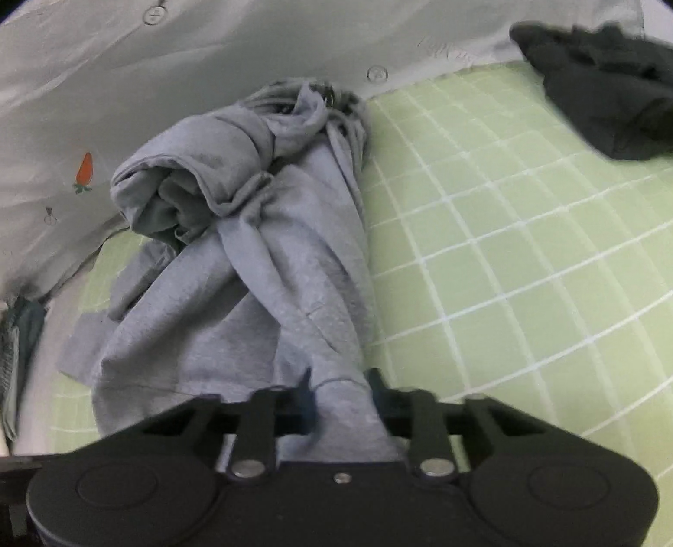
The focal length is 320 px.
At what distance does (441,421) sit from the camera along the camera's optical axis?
0.070 metres

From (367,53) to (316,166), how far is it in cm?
25.0

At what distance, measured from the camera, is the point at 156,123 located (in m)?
0.362

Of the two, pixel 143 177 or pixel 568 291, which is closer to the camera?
pixel 568 291

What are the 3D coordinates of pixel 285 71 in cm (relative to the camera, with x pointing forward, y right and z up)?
(35.3, -6.7, 26.2)

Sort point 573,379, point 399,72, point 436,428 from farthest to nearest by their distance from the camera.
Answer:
1. point 399,72
2. point 573,379
3. point 436,428

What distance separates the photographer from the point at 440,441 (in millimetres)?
61

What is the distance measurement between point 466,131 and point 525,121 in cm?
6.2

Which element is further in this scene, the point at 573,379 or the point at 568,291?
the point at 568,291

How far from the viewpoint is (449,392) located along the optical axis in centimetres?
14.1

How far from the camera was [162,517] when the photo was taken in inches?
1.43

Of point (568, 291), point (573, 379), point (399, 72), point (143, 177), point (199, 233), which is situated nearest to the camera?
point (573, 379)

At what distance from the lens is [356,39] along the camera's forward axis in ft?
1.084

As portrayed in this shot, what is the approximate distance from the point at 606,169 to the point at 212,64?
1.414 feet

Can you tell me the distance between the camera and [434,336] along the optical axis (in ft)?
0.528

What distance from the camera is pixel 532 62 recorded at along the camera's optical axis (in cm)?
27.1

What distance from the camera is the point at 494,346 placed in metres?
0.145

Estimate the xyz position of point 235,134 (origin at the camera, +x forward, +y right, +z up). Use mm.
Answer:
(201, -70, 97)

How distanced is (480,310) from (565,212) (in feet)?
0.322

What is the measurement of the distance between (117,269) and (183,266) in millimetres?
267

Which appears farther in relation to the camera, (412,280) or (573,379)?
(412,280)

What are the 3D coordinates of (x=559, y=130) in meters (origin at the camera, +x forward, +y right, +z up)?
(0.219, 0.200, 0.135)

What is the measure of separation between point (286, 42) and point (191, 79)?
12.8 cm
